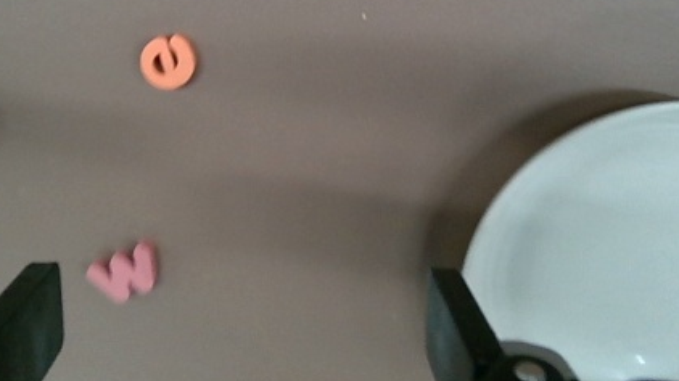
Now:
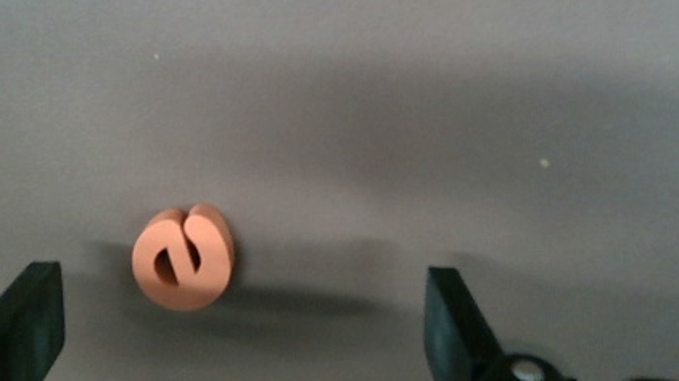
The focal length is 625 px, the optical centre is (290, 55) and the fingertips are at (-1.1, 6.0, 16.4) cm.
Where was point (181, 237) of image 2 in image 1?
[166, 47]
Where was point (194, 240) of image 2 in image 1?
[176, 51]
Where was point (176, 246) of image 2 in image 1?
[164, 53]
